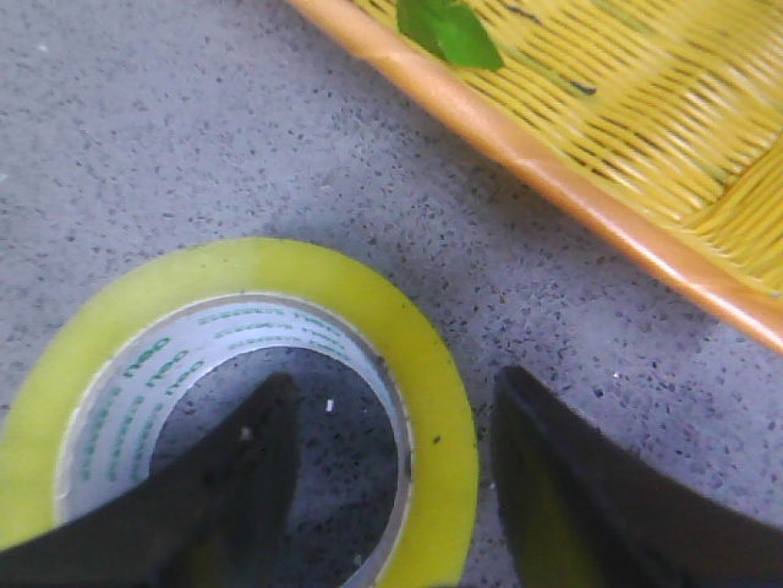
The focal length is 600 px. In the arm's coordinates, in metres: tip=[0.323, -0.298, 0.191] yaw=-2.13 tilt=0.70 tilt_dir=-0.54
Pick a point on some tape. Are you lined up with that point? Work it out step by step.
Tape: pixel (218, 300)
Where the gripper would land if lowered straight down: (388, 448)
Offset right in the image ≈ -0.043 m
Offset up in the image ≈ 0.035 m
Image right, in the arm's axes = (cos(yaw), sin(yaw)) = (cos(-2.13), sin(-2.13)) = (-0.531, -0.848)
Image up, in the arm's axes = (-sin(yaw), cos(yaw)) = (0.848, -0.531)
Move = offset right · image right + offset up · image up = -0.043 · (-0.531, -0.848) + 0.035 · (0.848, -0.531) = (0.053, 0.018) m
New position = tip + move = (0.323, -0.298) + (0.053, 0.018) = (0.376, -0.280) m
Distance to move = √(0.053² + 0.018²) = 0.056 m
Lined up (within 0.02 m)? 0.056 ≥ 0.02, so no
